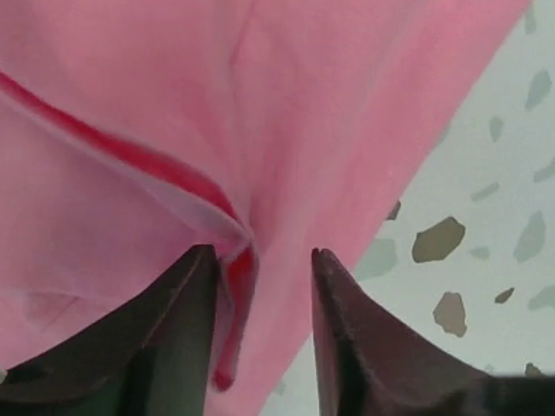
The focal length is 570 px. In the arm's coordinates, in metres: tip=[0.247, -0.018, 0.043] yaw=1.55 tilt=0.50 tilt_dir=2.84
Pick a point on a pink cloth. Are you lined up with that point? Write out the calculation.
Pink cloth: pixel (124, 37)
Where the gripper would land: (251, 212)
Error right in the image ≈ -0.033 m
Error up in the image ≈ 0.052 m
Image right, in the arm's axes = (cos(yaw), sin(yaw)) = (cos(1.55), sin(1.55)) = (0.021, 1.000)
Image up, in the arm's axes = (-sin(yaw), cos(yaw)) = (-1.000, 0.021)
Move = error right × image right + error up × image up = -0.033 × (0.021, 1.000) + 0.052 × (-1.000, 0.021) = (-0.053, -0.032) m
Target = tip + move = (0.247, -0.018) + (-0.053, -0.032) = (0.194, -0.050) m
Length of the move = √((-0.053)² + (-0.032)²) = 0.062 m
Lined up (within 0.02 m)? 0.062 ≥ 0.02, so no
